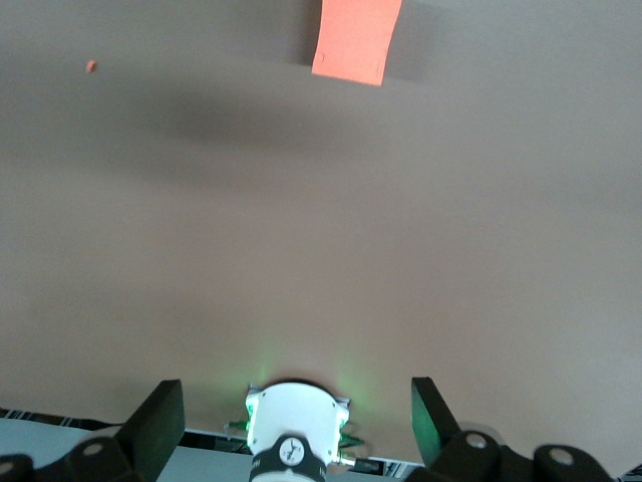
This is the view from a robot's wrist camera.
lateral/vertical alignment correction for the small matte orange foam block at (357, 27)
Report lengths in inches. Roughly is fine. Reply in plain English.
Answer:
Jog 2 inches right and 8 inches up.
What's the remaining forward stroke to the small matte orange foam block at (357, 27) in inches? Roughly is fine. Reply in plain English.
Answer:
The small matte orange foam block at (357, 27): 6 inches.
